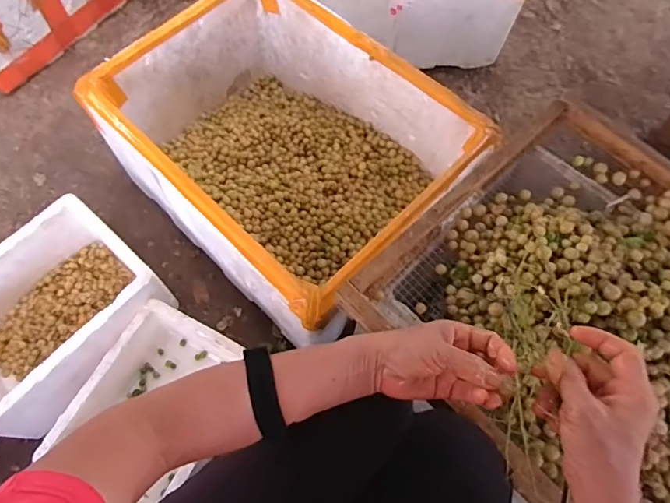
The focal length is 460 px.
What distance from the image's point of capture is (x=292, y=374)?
15.28 inches

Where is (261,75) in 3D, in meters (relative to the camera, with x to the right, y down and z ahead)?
(-0.170, -0.401, 1.047)

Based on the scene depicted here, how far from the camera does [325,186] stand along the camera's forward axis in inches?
33.03

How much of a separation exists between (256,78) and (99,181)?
41.9cm

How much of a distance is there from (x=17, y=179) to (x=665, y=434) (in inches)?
46.72

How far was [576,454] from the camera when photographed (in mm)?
348

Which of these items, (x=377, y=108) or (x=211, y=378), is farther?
(x=377, y=108)

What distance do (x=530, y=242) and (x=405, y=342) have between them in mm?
281

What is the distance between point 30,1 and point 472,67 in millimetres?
1023

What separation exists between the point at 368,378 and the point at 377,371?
10 millimetres

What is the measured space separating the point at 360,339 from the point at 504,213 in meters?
0.34

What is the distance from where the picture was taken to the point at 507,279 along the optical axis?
0.57m

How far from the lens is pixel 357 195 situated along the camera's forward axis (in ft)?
2.78

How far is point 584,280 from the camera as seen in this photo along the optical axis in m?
0.57

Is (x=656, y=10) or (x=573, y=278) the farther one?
(x=656, y=10)

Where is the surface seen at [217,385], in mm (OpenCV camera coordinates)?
(-93, 105, 358)

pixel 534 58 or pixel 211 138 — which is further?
pixel 534 58

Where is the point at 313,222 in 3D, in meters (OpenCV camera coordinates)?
(-0.039, -0.050, 0.796)

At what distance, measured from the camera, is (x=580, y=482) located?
1.130 ft

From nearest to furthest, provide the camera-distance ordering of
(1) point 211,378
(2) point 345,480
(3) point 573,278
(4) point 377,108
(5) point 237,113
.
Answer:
(1) point 211,378
(2) point 345,480
(3) point 573,278
(4) point 377,108
(5) point 237,113

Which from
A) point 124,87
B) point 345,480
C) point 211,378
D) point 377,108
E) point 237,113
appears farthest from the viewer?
point 237,113

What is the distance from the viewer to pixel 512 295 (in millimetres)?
563

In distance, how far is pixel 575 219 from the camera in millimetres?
607
